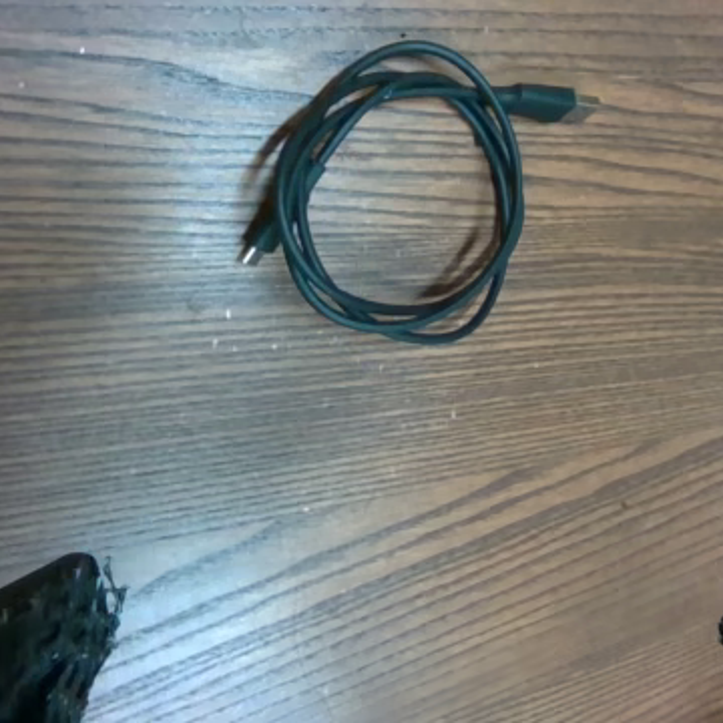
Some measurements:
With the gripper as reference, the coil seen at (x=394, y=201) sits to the left.
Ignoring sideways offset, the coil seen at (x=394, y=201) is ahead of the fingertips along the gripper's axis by seventeen centimetres.
